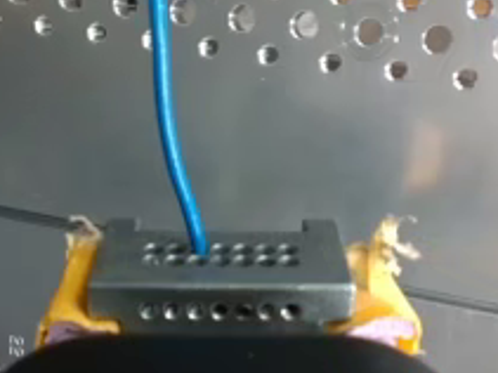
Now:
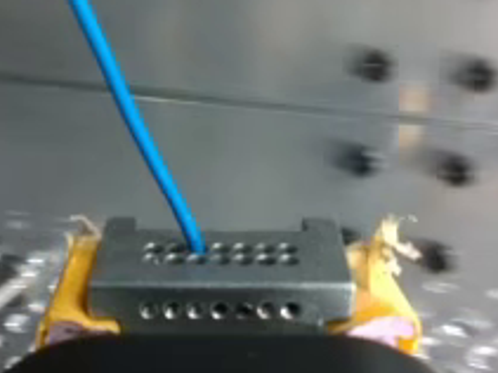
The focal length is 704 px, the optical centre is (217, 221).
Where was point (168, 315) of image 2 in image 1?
moved
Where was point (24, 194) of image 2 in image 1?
hidden
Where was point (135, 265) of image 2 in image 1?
on the gripper
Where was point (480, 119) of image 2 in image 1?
out of view
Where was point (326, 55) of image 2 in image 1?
out of view
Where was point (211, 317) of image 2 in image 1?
moved
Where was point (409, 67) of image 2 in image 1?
out of view
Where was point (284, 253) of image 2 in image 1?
on the gripper
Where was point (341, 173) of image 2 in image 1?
out of view
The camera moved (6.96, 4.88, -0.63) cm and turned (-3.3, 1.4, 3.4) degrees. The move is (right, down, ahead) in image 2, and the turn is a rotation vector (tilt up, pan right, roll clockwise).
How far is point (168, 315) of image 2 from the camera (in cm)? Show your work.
In image 1: it moved, so can't triangulate
Depth by eye ~ 11.4 cm
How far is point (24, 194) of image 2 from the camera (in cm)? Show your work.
In image 1: hidden, so can't triangulate
Depth by eye ~ 27.0 cm
